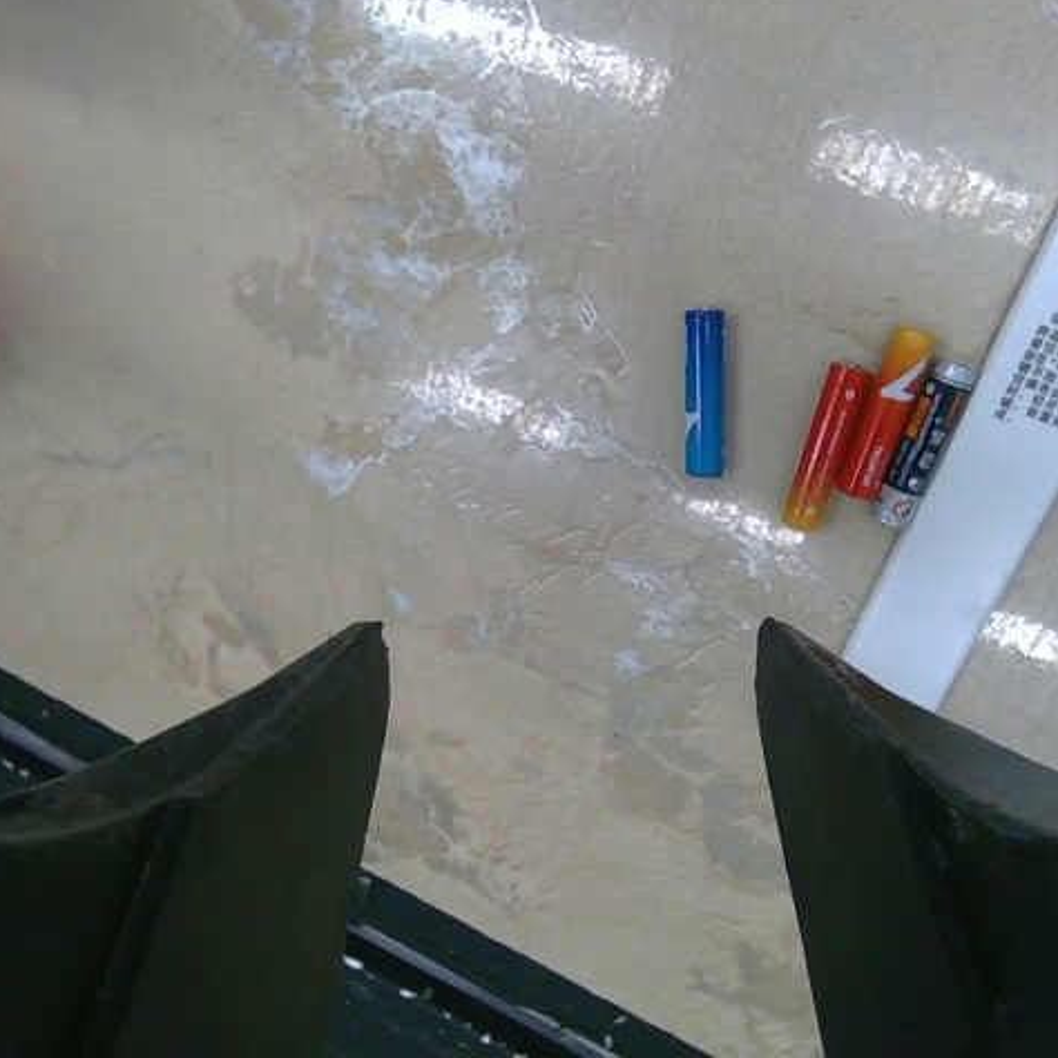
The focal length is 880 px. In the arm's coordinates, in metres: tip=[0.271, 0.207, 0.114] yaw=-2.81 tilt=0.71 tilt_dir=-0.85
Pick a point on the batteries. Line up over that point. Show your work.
Batteries: at (706, 389)
Going straight down, the gripper lands at: (689, 519)
Gap right in the picture ≈ 0.005 m
Gap up in the picture ≈ 0.036 m
Picture right, in the arm's axes = (cos(yaw), sin(yaw)) = (cos(-2.81), sin(-2.81)) = (-0.946, -0.326)
Picture up, in the arm's axes = (-sin(yaw), cos(yaw)) = (0.326, -0.946)
Move = gap right × picture right + gap up × picture up = 0.005 × (-0.946, -0.326) + 0.036 × (0.326, -0.946) = (0.007, -0.036) m
New position = tip + move = (0.271, 0.207) + (0.007, -0.036) = (0.278, 0.171) m
Distance to move = √(0.007² + (-0.036)²) = 0.037 m
Already lined up (within 0.02 m)? 0.037 ≥ 0.02, so no
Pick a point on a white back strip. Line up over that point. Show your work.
White back strip: at (1018, 445)
Going straight down, the gripper lands at: (689, 519)
Gap right in the picture ≈ 0.081 m
Gap up in the picture ≈ 0.025 m
Picture right, in the arm's axes = (cos(yaw), sin(yaw)) = (cos(-2.81), sin(-2.81)) = (-0.946, -0.326)
Picture up, in the arm's axes = (-sin(yaw), cos(yaw)) = (0.326, -0.946)
Move = gap right × picture right + gap up × picture up = 0.081 × (-0.946, -0.326) + 0.025 × (0.326, -0.946) = (-0.068, -0.050) m
New position = tip + move = (0.271, 0.207) + (-0.068, -0.050) = (0.203, 0.157) m
Distance to move = √((-0.068)² + (-0.050)²) = 0.084 m
Already lined up (within 0.02 m)? 0.084 ≥ 0.02, so no
